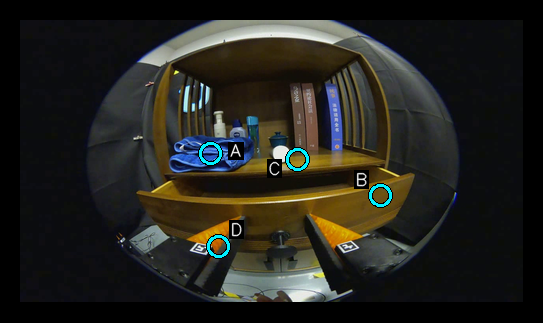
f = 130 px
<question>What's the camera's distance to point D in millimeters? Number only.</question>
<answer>76</answer>
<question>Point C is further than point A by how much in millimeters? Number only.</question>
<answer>72</answer>
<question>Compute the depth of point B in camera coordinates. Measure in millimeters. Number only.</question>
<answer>144</answer>
